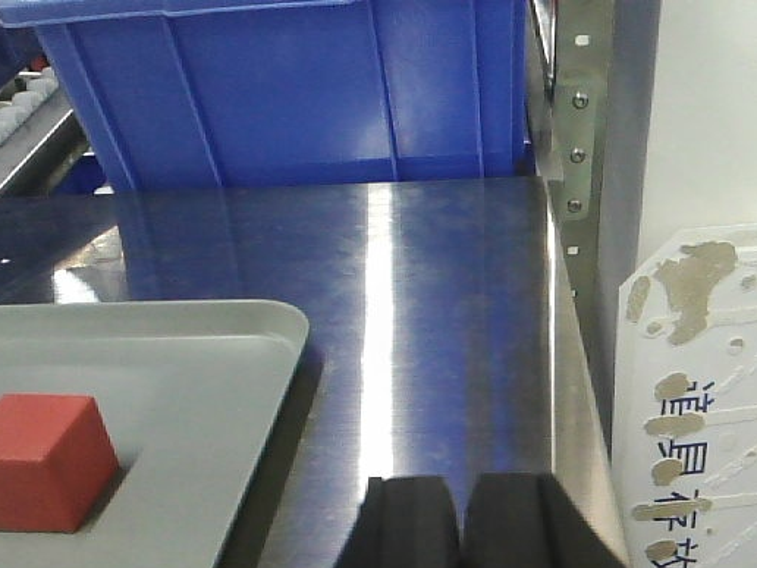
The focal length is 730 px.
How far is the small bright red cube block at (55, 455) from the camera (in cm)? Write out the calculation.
Actual size ~ 4.7 cm
Edge pixels: (55, 395), (55, 532)
Size in the image = 532 - 395 = 137 px
Distance = focal length * actual size / size in the image = 730 * 4.7 / 137 = 25.0 cm
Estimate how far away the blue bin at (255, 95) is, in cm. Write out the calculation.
Actual size ~ 31.2 cm
Edge pixels: (69, 95), (523, 95)
Size in the image = 523 - 69 = 454 px
Distance = focal length * actual size / size in the image = 730 * 31.2 / 454 = 50.2 cm
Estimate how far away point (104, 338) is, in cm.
35.8
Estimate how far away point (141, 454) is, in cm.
28.8
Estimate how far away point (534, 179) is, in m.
0.500
